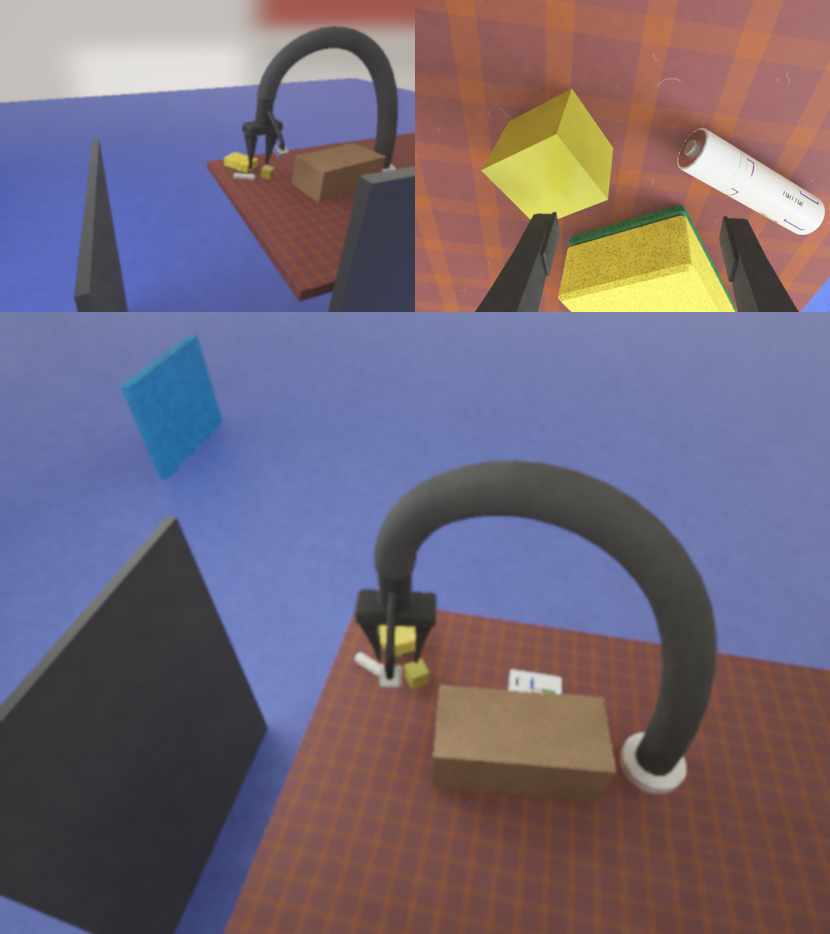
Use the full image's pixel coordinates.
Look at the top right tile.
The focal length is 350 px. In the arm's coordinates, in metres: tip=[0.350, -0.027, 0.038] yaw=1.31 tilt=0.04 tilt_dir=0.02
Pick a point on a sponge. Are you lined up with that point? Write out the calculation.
Sponge: pixel (643, 268)
Going straight down, the gripper lands at: (639, 153)
Gap right in the picture: about 0.003 m
Gap up in the picture: about -0.037 m
Picture right, in the arm's axes = (cos(yaw), sin(yaw)) = (cos(1.31), sin(1.31)) = (0.258, 0.966)
Picture up, in the arm's axes = (-sin(yaw), cos(yaw)) = (-0.966, 0.258)
Move = gap right * picture right + gap up * picture up = 0.003 * (0.258, 0.966) + (-0.037) * (-0.966, 0.258) = (0.037, -0.007) m
Target = tip + move = (0.350, -0.027) + (0.037, -0.007) = (0.387, -0.034) m
Length of the move = sqrt(0.037^2 + (-0.007)^2) = 0.038 m
Lined up (within 0.02 m)? 0.038 >= 0.02, so no
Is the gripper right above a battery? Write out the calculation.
Battery: pixel (749, 182)
Going straight down, the gripper lands at: (639, 153)
Gap right in the picture: about 0.042 m
Gap up in the picture: about 0.000 m
Picture right, in the arm's axes = (cos(yaw), sin(yaw)) = (cos(1.31), sin(1.31)) = (0.258, 0.966)
Picture up, in the arm's axes = (-sin(yaw), cos(yaw)) = (-0.966, 0.258)
Move = gap right * picture right + gap up * picture up = 0.042 * (0.258, 0.966) + 0.000 * (-0.966, 0.258) = (0.011, 0.041) m
Target = tip + move = (0.350, -0.027) + (0.011, 0.041) = (0.361, 0.014) m
Length of the move = sqrt(0.011^2 + 0.041^2) = 0.042 m
Lined up (within 0.02 m)? 0.042 >= 0.02, so no
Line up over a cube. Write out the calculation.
Cube: pixel (552, 159)
Going straight down, the gripper lands at: (639, 153)
Gap right in the picture: about -0.028 m
Gap up in the picture: about 0.020 m
Picture right, in the arm's axes = (cos(yaw), sin(yaw)) = (cos(1.31), sin(1.31)) = (0.258, 0.966)
Picture up, in the arm's axes = (-sin(yaw), cos(yaw)) = (-0.966, 0.258)
Move = gap right * picture right + gap up * picture up = -0.028 * (0.258, 0.966) + 0.020 * (-0.966, 0.258) = (-0.027, -0.022) m
Target = tip + move = (0.350, -0.027) + (-0.027, -0.022) = (0.323, -0.049) m
Length of the move = sqrt((-0.027)^2 + (-0.022)^2) = 0.035 m
Lined up to begin with (within 0.02 m)? 0.035 >= 0.02, so no
